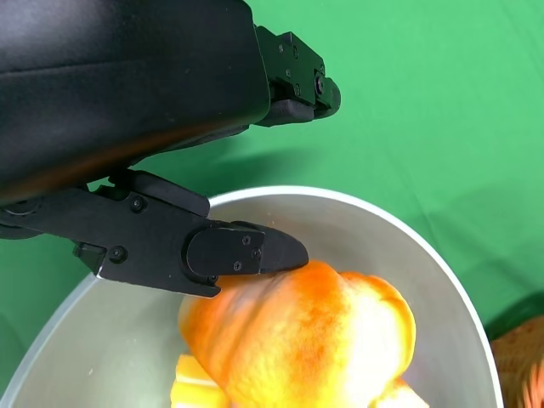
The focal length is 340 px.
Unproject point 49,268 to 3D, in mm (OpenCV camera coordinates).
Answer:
(-128, 36, 184)

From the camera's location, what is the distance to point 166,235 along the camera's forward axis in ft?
0.347

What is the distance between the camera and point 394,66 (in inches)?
11.25

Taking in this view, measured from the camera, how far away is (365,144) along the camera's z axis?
0.264m

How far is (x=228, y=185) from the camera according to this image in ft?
0.735

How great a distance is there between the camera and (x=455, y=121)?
0.978ft

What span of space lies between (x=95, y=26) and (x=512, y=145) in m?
0.365

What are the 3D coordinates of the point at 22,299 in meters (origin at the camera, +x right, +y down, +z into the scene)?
(-0.139, 0.052, 0.178)

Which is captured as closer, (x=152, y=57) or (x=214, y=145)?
(x=152, y=57)

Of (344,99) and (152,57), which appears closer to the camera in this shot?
(152,57)

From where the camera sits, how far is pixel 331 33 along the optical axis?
10.64 inches

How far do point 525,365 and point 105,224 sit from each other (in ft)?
0.863

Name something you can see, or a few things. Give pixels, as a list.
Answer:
- bread (306, 339)
- bowl (408, 246)

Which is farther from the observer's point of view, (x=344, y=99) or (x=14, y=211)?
(x=344, y=99)

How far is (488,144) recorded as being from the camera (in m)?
0.307

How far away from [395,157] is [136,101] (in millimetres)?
237

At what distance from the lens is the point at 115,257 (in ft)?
0.318

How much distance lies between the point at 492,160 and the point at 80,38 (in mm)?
340
